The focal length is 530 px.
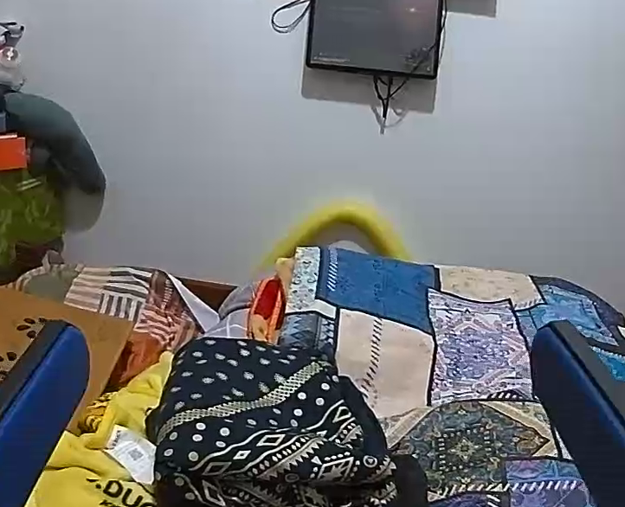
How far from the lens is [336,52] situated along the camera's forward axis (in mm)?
1430

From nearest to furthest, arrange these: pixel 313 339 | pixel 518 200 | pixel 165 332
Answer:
1. pixel 313 339
2. pixel 165 332
3. pixel 518 200

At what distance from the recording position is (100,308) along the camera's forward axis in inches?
42.67

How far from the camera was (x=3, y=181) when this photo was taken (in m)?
1.301

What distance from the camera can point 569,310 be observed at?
2.984ft

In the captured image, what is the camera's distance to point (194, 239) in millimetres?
1717

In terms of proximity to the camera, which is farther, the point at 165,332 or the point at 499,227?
the point at 499,227

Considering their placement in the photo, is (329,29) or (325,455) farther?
(329,29)

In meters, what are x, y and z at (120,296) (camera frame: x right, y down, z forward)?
(-0.412, 0.100, 1.099)

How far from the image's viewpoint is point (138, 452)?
1.716 feet

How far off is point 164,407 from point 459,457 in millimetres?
346

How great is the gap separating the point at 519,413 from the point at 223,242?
124.0 centimetres

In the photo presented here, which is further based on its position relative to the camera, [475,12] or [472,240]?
[472,240]

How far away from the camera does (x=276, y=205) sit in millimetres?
1659

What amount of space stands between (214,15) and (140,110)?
1.266ft

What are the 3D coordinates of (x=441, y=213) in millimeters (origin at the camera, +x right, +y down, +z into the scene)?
(402, -120, 1622)

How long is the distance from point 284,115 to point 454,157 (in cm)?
53.5

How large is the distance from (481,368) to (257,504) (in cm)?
50.3

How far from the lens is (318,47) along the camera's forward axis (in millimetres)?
1430

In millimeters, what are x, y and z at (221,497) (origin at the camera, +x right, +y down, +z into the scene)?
(-73, 201, 399)

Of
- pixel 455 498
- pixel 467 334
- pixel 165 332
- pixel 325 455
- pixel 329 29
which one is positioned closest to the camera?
pixel 325 455

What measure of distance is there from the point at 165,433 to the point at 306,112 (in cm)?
129.7

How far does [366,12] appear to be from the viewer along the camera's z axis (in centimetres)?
138.6
